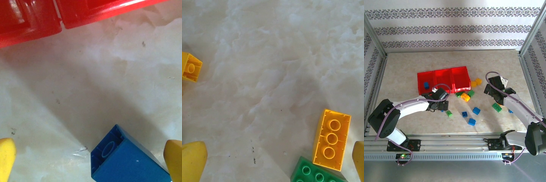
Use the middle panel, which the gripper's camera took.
Are the gripper fingertips closer than 200 millimeters to the orange brick near x=331, y=140?
Yes.
